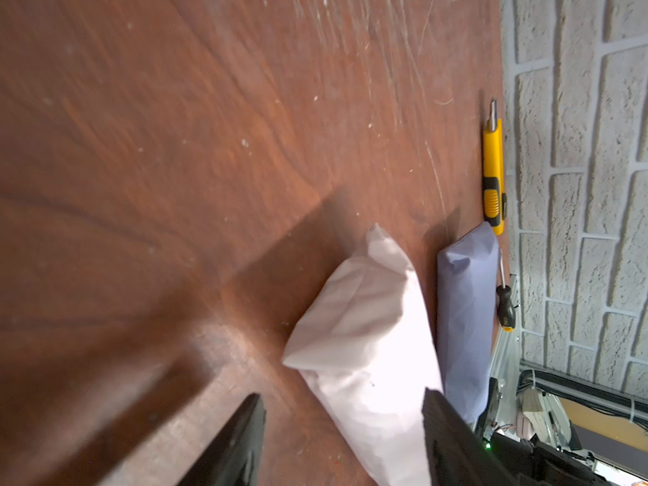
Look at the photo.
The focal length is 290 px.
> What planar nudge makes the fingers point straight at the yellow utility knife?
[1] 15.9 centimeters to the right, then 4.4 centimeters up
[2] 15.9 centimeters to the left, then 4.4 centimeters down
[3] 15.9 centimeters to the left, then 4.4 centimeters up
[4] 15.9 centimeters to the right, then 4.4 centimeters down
[1]
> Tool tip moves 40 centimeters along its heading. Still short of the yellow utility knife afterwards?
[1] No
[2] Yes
[1]
